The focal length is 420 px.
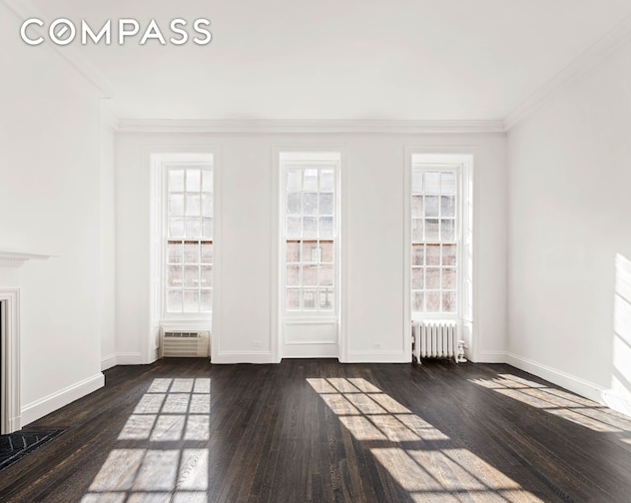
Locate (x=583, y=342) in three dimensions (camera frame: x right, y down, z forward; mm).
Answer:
(2721, 927, 4214)

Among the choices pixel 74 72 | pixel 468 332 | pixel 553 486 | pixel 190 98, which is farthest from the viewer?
pixel 468 332

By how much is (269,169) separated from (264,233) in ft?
2.94

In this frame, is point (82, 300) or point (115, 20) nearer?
point (115, 20)

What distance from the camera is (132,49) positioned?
3.93 m

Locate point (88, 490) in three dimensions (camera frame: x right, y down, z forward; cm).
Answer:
(-132, 139, 242)

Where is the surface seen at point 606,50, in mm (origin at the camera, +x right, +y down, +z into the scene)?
(2706, -1871, 3854)

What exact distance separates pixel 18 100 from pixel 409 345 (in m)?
5.07

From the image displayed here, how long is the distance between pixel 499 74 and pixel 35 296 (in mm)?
5022

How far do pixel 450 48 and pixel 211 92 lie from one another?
2660 millimetres

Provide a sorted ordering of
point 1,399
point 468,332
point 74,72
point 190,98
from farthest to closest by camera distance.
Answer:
point 468,332 → point 190,98 → point 74,72 → point 1,399

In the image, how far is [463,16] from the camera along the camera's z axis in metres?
3.44

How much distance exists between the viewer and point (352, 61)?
13.6 ft

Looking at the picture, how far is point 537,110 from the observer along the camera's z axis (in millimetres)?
5040

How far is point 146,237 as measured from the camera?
5.75 meters

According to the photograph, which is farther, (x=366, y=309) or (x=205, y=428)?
(x=366, y=309)

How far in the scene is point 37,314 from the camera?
361 cm

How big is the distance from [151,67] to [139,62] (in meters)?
0.13

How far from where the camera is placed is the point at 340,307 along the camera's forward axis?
18.9ft

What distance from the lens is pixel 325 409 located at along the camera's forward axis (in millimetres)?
3839

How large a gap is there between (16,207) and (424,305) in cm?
503

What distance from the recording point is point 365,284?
575cm

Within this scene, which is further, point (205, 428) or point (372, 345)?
point (372, 345)
